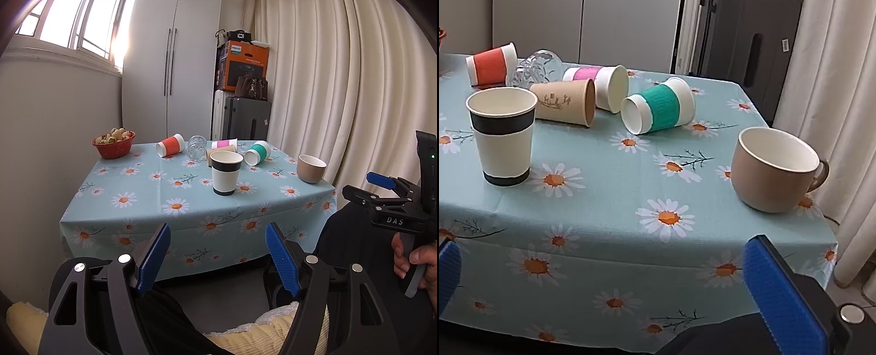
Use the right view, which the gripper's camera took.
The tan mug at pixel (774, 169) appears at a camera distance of 353 millimetres.
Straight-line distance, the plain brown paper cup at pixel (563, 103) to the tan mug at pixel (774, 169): 292 millimetres.
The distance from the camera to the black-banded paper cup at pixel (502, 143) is 329 millimetres.
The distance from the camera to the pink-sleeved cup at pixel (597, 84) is 517 millimetres.
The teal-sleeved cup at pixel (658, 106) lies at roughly 486 millimetres from the camera.
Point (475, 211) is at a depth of 321 millimetres.
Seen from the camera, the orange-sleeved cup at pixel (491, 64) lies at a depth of 550 millimetres.
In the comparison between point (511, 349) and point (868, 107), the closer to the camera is point (511, 349).
